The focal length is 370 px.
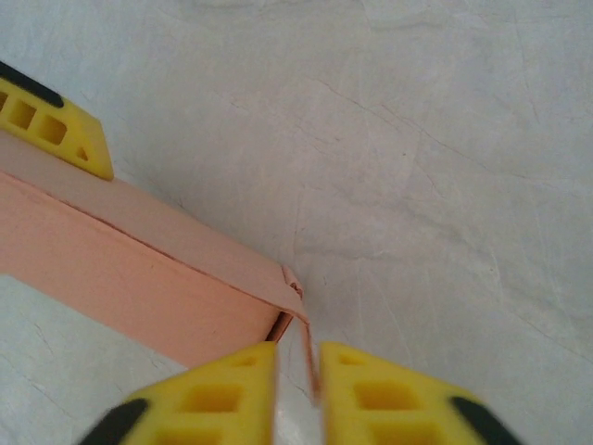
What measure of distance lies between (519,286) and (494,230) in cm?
3.0

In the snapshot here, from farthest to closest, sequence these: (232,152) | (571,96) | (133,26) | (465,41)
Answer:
(133,26) > (232,152) > (465,41) > (571,96)

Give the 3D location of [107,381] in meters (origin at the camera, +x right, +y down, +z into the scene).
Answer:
(-0.134, 0.114, 0.262)

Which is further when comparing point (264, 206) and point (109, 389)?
point (109, 389)

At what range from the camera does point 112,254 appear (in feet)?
0.381

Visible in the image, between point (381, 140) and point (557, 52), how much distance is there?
9.9cm

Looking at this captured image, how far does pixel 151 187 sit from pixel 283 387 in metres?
0.169

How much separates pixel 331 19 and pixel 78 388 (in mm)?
320

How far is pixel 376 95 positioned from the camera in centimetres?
22.1

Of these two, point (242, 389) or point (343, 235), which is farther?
point (343, 235)

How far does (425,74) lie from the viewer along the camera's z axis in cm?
21.2

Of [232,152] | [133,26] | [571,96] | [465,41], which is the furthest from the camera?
[133,26]

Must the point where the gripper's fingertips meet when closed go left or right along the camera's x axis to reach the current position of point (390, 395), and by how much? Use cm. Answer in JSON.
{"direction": "right", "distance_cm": 1.8}

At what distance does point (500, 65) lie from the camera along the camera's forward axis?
0.199 m

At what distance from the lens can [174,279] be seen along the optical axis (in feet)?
0.379

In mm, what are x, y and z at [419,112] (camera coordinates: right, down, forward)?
(74, -65, 211)

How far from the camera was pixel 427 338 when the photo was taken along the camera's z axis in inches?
7.59

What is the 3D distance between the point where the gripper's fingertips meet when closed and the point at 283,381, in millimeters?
137

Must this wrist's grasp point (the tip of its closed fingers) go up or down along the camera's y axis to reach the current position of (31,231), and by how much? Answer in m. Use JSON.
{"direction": "up", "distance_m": 0.033}

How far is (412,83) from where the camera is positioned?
0.214m

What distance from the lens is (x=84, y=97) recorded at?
31.1 cm

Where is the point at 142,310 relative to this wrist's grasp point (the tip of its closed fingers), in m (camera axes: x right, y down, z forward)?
(-0.051, -0.007, 0.027)

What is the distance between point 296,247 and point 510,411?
0.138 meters

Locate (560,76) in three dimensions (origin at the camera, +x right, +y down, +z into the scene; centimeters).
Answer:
(14.0, -7.7, 18.8)

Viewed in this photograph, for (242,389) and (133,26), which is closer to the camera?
(242,389)

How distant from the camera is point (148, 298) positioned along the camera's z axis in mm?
119

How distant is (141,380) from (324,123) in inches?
8.44
